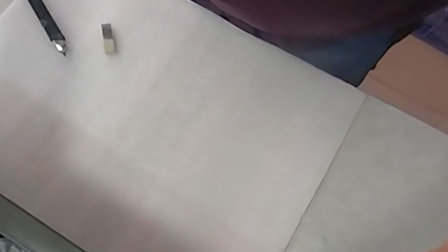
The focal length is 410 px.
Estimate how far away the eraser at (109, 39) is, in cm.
47.4
